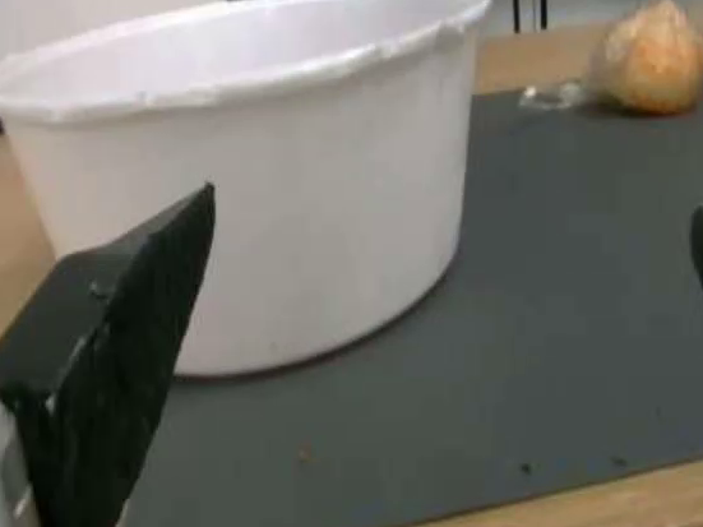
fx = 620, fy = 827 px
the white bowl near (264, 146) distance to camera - 8 inches
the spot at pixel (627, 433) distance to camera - 8 inches
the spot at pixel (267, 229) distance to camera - 9 inches
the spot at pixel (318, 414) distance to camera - 9 inches
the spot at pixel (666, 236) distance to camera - 11 inches
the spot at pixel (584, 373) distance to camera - 9 inches
